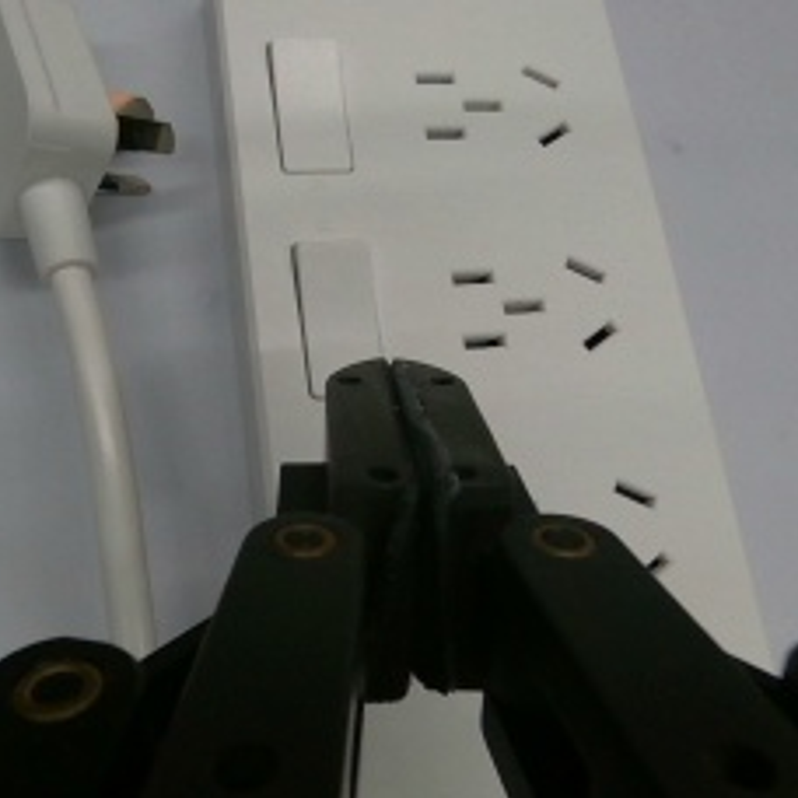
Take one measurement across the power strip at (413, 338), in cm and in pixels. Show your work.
Real span ≈ 8.4 cm
Edge pixels: (251, 354), (680, 314)
Apparent span = √((680 - 251)² + (354 - 314)²) = 431 px
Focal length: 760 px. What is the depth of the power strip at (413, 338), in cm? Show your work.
Distance from the camera = focal length · real span / apparent span = 760 · 8.4 / 431 = 14.8 cm
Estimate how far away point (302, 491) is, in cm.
8.7
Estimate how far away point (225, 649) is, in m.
0.060
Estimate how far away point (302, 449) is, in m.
0.130
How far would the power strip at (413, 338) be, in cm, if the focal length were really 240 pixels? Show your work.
Distance from the camera = focal length · real span / apparent span = 240 · 8.4 / 431 = 4.7 cm
